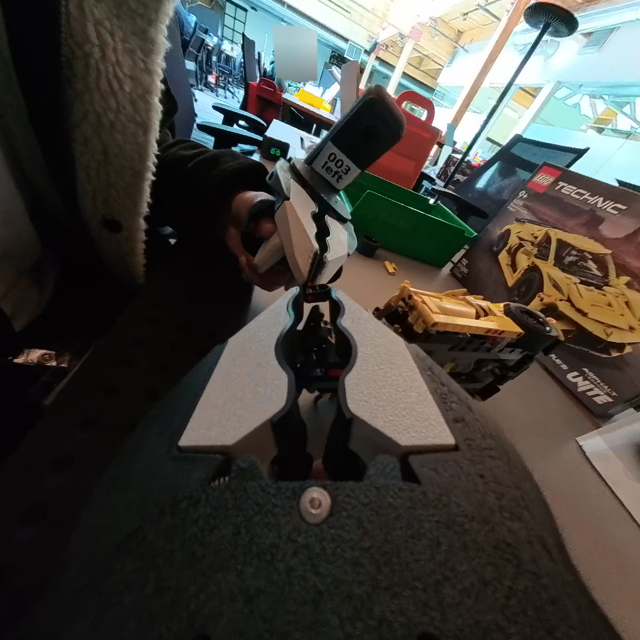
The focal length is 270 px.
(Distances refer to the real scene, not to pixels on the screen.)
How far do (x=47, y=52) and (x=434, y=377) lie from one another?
0.781 feet

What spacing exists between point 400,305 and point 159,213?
0.30 meters

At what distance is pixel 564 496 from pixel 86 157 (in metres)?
0.49

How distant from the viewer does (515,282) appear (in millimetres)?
521

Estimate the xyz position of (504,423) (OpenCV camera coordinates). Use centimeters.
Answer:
(21.8, 12.2, 31.7)

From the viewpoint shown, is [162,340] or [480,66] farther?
[480,66]

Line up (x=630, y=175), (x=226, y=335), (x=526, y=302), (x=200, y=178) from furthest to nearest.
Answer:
(x=630, y=175)
(x=526, y=302)
(x=200, y=178)
(x=226, y=335)

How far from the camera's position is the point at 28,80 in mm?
144

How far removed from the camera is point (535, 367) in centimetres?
45.6

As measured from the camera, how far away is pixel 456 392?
77 millimetres

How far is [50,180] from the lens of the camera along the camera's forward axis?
7.24 inches

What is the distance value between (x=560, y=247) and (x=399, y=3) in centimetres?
678.9

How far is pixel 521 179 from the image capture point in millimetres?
1104

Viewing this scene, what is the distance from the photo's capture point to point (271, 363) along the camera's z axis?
86 mm

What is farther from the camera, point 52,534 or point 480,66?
point 480,66

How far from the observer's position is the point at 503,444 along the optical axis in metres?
0.06

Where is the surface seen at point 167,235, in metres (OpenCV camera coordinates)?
(-0.196, -0.108, 0.343)
